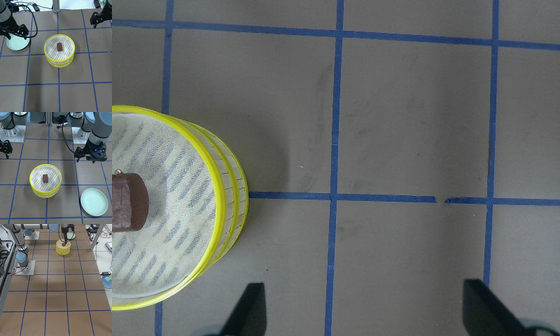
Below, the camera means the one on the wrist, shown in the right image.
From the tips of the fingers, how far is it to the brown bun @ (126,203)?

Around 29.2 centimetres, I'd say.

